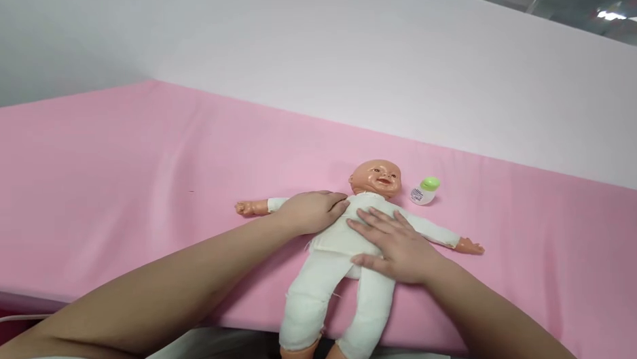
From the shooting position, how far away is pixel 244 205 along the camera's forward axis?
0.446 meters

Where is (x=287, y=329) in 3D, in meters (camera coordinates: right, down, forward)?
(-0.036, 0.233, 0.251)

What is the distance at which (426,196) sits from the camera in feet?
1.515

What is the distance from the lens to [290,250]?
394 mm

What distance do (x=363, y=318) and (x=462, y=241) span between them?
0.936 feet

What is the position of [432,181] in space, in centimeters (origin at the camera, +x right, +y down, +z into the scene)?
(26.0, 0.4, 44.1)

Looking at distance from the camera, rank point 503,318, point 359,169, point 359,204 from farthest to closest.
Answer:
point 359,169, point 359,204, point 503,318

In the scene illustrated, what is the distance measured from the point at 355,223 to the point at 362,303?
0.150 meters

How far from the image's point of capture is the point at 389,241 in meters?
0.301

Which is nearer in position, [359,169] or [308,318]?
[308,318]

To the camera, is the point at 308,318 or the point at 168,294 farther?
the point at 168,294

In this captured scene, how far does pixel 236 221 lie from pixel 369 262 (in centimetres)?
27.3

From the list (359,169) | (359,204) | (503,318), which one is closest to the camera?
(503,318)

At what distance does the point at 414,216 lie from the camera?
42.5cm

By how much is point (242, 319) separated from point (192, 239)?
187 mm

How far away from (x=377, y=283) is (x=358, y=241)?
86 mm

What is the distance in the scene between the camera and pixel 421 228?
0.399m

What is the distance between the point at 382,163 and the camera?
0.446 metres

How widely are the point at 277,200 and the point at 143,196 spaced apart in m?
0.251

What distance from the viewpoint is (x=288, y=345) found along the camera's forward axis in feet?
0.791

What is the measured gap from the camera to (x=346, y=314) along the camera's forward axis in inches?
11.36

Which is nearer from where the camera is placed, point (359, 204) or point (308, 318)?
point (308, 318)

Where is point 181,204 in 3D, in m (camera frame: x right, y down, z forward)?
(-0.249, 0.066, 0.482)
